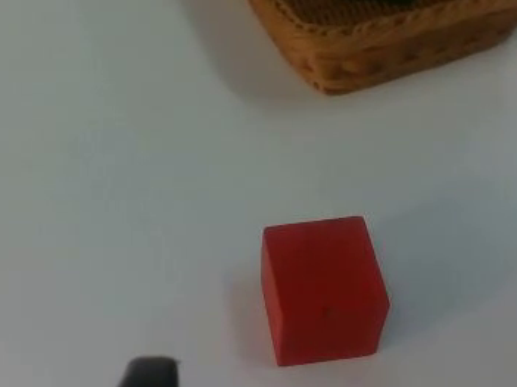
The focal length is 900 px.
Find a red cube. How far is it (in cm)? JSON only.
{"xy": [323, 290], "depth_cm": 40.5}
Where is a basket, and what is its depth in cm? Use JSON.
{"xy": [419, 43], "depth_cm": 51.7}
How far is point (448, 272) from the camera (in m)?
0.467
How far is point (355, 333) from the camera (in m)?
0.419
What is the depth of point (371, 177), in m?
0.508
